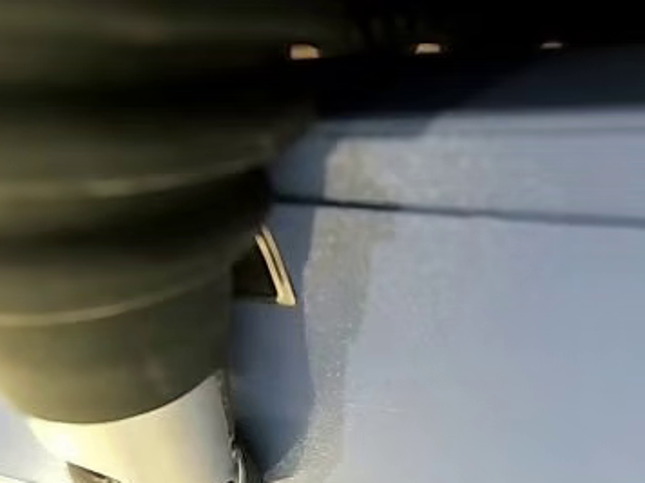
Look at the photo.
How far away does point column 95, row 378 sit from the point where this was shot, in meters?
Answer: 0.072 meters
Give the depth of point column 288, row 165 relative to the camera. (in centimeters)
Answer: 7.1 centimeters
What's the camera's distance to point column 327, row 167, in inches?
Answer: 2.7 inches
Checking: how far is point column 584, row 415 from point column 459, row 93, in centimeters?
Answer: 4.1 centimeters
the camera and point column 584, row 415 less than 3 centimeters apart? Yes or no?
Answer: no
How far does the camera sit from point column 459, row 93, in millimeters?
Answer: 65 millimeters
